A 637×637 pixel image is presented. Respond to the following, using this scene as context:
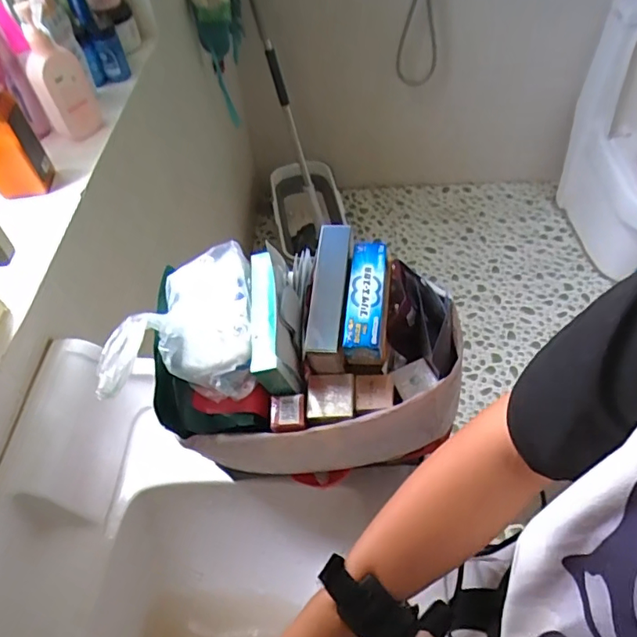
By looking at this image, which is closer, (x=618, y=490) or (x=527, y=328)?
(x=618, y=490)

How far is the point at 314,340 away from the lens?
1.458 feet

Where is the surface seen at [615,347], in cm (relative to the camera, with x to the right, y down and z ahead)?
(14.8, 1.5, 26.4)

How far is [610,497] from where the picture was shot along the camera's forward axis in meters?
0.24

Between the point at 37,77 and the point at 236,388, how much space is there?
62.6 cm

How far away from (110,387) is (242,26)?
4.595ft

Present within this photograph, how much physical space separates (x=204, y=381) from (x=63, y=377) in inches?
11.84

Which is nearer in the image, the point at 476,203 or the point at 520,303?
the point at 520,303

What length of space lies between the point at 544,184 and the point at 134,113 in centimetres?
165.6

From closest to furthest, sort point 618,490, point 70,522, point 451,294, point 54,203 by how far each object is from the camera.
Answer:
point 618,490 → point 70,522 → point 54,203 → point 451,294

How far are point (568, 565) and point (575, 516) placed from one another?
30mm

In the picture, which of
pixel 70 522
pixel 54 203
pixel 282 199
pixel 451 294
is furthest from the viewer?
pixel 282 199

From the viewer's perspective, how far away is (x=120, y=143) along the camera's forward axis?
1.67 meters

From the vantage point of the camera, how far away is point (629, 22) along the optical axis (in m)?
1.48

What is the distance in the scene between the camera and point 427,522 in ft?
1.17

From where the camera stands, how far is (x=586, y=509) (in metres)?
0.25

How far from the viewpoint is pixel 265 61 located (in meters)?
1.52

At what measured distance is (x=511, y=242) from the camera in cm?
206.0

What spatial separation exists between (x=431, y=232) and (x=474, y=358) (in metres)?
0.63

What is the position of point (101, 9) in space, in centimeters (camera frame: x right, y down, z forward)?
(-38.5, -54.8, 93.6)

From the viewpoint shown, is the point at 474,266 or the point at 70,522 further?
the point at 474,266

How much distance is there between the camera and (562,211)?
6.957 ft

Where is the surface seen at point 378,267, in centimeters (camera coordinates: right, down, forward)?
(5.4, -4.6, 47.7)
